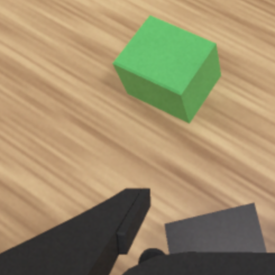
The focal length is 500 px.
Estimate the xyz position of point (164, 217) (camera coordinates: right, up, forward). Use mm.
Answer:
(10, -30, 191)

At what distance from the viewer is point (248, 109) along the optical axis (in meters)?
0.20

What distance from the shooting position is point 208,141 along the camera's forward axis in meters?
0.20

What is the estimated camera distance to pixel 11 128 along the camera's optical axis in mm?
224

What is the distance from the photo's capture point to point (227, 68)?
0.21 metres

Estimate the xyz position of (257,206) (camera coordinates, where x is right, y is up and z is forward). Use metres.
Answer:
(0.045, -0.026, 0.184)

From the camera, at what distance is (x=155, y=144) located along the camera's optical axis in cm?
20.5

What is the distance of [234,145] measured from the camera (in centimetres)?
19.7

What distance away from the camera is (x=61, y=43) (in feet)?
0.78

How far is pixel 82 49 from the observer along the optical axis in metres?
0.23

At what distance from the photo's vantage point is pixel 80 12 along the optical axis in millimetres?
245
